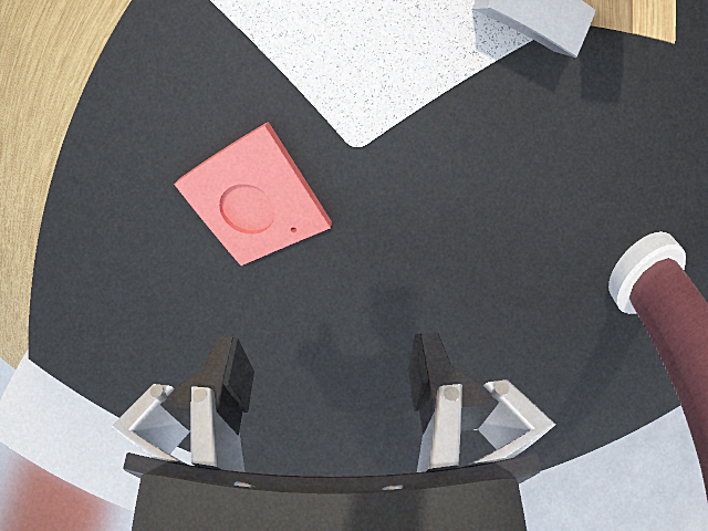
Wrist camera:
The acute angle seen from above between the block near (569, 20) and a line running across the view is 16 deg.
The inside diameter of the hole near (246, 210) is 4.0 cm.
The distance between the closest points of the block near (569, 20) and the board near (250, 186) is 13.4 cm.
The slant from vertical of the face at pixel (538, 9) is 90 deg.
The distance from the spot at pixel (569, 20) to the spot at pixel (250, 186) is 21.2 cm.
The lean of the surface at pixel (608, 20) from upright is 0 deg.
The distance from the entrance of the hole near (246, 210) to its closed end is 0.5 cm.
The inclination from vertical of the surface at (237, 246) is 90 deg.
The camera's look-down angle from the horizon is 49 deg.
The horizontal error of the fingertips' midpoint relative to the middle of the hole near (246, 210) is 6.9 cm.
